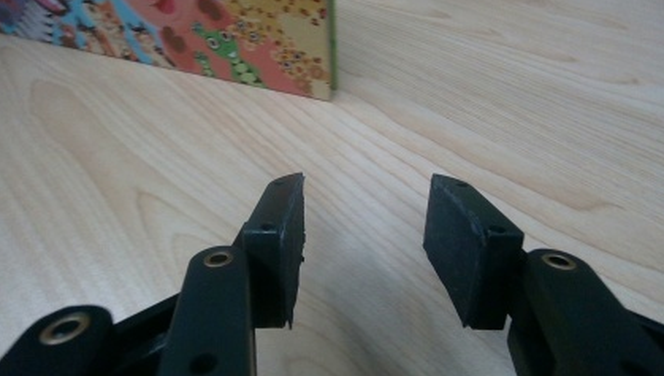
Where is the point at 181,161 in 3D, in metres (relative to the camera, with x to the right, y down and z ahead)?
(-0.072, -0.013, 0.165)

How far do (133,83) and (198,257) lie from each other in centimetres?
18.3

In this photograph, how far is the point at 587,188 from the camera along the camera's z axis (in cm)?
14.7

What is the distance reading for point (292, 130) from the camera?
17.5 centimetres

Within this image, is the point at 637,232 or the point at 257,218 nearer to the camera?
the point at 257,218

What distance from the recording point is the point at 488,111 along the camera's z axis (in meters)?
0.179

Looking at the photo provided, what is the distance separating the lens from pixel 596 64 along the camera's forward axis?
0.200 metres

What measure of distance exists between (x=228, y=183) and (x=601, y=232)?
15.5cm

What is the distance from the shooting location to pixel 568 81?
0.191m

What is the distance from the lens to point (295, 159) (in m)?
0.163

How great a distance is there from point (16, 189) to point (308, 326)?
5.90 inches

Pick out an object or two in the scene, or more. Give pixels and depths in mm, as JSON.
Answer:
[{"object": "book", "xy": [236, 45], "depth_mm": 183}]

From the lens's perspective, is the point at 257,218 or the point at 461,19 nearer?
the point at 257,218

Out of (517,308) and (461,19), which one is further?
(461,19)

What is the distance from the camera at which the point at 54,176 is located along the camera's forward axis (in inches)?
6.35

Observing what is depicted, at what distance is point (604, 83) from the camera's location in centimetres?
18.9

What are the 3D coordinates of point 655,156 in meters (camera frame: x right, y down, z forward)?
(0.148, -0.015, 0.157)

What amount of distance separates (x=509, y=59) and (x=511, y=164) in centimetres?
8.7
